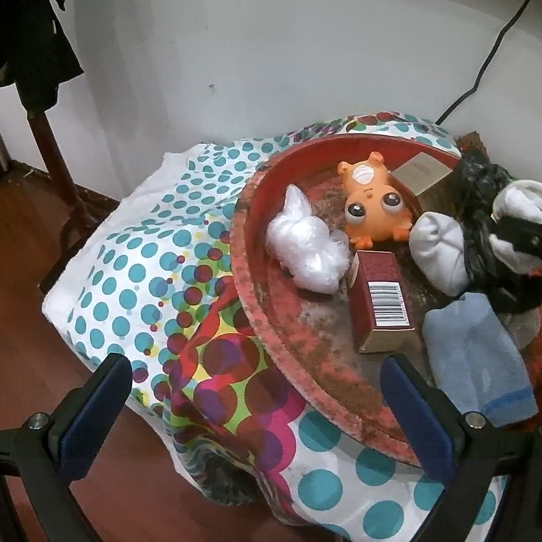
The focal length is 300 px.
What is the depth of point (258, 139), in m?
0.586
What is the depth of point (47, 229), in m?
1.200
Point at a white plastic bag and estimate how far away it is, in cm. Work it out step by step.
Pixel: (312, 254)
Endpoints: (276, 216), (339, 279)
Apparent size = √((339 - 276)² + (279 - 216)²) = 89 px
Actual size ≈ 6.1 cm
Distance = focal length · actual size / apparent size = 300 · 6.1 / 89 = 20.6 cm
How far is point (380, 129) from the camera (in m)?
0.341
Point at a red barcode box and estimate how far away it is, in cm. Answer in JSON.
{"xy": [381, 311], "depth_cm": 16.5}
